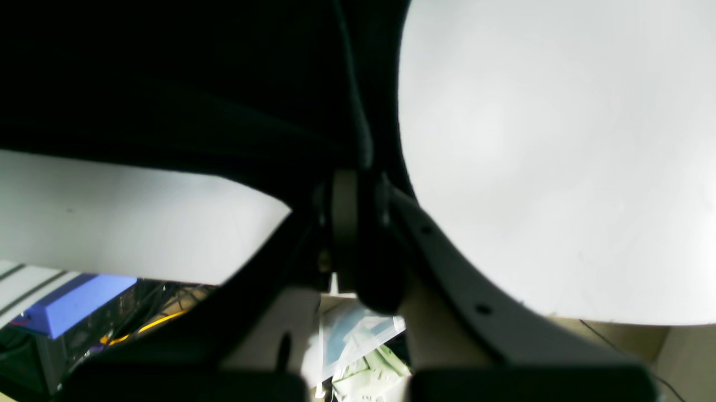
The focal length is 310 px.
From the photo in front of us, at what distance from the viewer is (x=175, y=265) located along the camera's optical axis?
178mm

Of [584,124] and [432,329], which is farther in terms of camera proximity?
[584,124]

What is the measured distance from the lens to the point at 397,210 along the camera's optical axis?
95 millimetres

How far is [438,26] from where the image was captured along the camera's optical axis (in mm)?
157

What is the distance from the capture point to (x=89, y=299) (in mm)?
349

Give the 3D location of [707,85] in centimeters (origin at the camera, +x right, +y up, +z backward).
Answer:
(20.6, 6.9, -17.7)

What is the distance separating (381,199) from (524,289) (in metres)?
0.149

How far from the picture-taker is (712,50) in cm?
17.2

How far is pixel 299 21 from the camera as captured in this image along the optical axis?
12.5 cm

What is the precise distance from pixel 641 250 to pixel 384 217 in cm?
20.9

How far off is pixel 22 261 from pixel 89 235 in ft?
0.143

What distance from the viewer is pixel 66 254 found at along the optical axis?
6.79 inches

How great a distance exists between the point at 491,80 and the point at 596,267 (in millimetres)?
139

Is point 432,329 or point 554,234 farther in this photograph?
point 554,234

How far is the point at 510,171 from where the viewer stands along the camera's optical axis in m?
0.180

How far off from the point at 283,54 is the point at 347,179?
65 millimetres

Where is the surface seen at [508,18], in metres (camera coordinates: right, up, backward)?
(0.078, 0.096, -0.159)

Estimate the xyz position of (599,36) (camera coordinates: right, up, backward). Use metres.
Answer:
(0.131, 0.090, -0.165)

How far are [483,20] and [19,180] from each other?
0.259 m

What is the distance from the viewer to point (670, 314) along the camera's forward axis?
0.692 ft
